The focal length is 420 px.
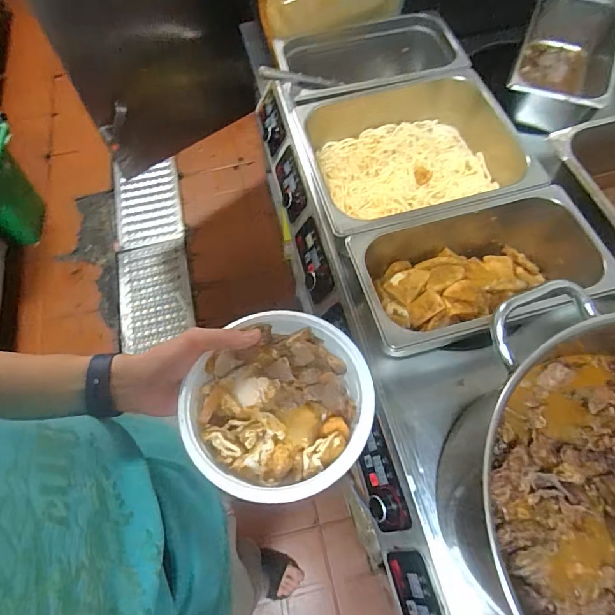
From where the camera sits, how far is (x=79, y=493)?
298mm

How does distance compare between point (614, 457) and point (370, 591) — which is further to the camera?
point (370, 591)

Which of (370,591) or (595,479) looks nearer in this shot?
(595,479)

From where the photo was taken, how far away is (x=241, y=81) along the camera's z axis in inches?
64.35

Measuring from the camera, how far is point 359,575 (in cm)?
129.3

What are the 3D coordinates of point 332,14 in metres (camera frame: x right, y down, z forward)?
(0.049, -0.573, 0.795)

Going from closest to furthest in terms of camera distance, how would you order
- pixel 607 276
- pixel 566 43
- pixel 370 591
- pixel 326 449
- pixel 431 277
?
pixel 326 449, pixel 607 276, pixel 431 277, pixel 566 43, pixel 370 591

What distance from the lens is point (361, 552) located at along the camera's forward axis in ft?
4.321

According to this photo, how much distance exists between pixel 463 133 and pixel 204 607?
781 millimetres

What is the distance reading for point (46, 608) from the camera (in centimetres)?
22.3

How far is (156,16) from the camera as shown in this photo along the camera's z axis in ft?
4.848

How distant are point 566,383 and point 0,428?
21.70 inches

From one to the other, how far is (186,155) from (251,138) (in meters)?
0.320

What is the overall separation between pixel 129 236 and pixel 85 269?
0.767 ft

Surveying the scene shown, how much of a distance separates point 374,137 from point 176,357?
0.563 meters

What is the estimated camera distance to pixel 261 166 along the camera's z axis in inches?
77.11

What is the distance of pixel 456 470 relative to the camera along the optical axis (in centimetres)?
57.6

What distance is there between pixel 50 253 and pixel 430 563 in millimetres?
1963

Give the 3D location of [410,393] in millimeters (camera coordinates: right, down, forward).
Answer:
(175, 145, 750)

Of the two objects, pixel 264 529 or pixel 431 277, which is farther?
pixel 264 529

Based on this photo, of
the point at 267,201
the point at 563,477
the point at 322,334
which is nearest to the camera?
the point at 322,334

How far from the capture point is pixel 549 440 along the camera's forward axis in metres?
0.490

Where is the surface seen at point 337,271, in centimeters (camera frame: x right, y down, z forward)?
(4.9, -6.3, 71.4)
